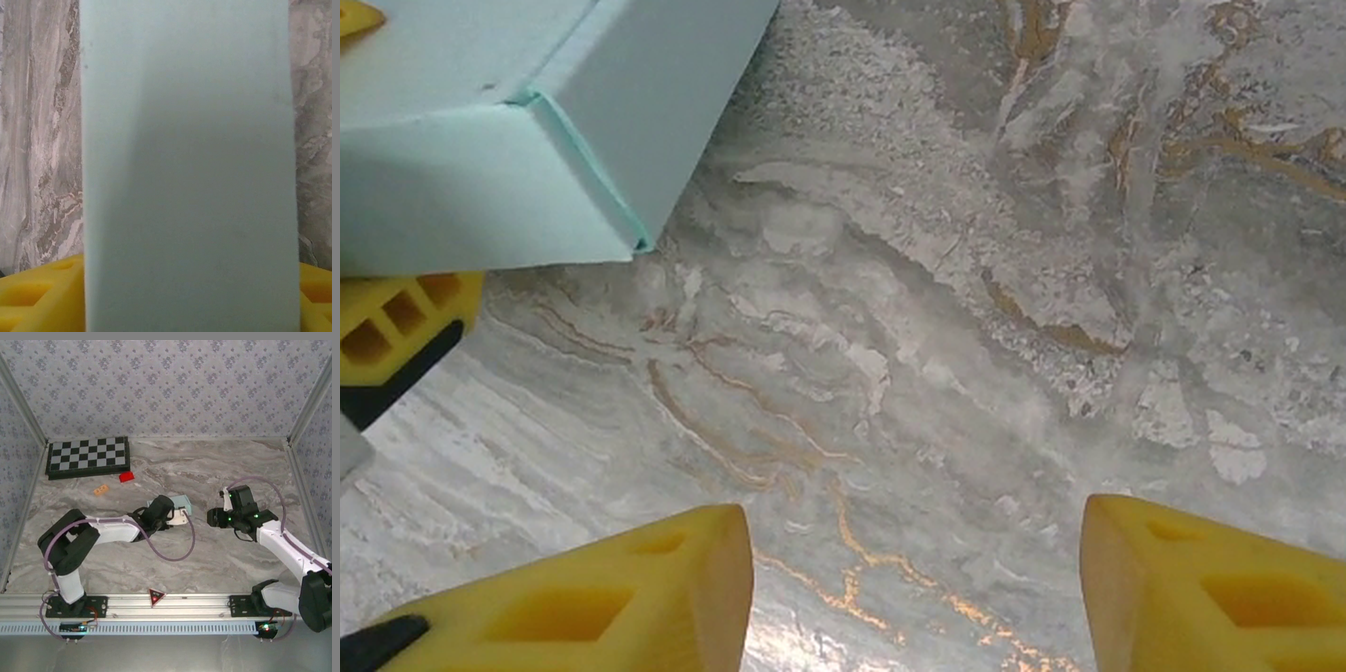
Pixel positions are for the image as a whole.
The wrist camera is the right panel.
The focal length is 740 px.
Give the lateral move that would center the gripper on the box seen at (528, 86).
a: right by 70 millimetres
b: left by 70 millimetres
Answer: b
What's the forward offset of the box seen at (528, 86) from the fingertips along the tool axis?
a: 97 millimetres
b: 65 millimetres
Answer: b
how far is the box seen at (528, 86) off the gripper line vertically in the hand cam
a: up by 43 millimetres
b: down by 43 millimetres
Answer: a
